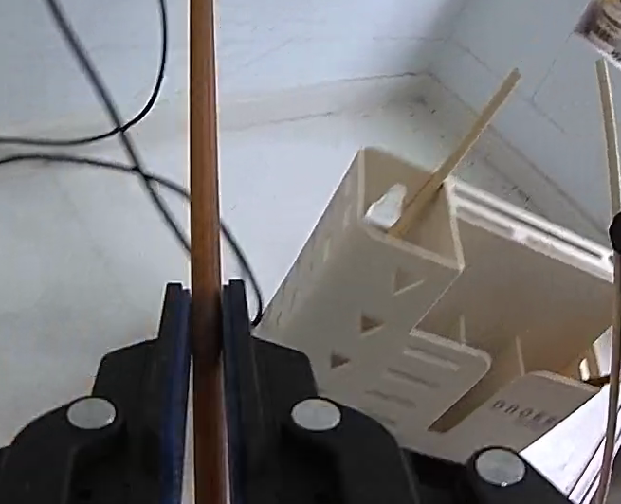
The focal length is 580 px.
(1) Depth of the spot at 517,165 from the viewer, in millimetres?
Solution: 755 mm.
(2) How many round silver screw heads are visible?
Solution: There are three round silver screw heads.
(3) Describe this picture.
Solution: A black gripper holds a reddish-brown wooden stick upright in front of a cream plastic holder with a lighter stick in it, with black cables on a pale surface to the left.
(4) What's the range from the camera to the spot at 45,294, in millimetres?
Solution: 365 mm.
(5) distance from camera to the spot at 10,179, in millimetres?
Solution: 417 mm.
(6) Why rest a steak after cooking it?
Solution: To help it keep its juices
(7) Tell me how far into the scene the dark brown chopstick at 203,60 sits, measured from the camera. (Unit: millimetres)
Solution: 139 mm.
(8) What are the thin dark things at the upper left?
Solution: They look like black cables.
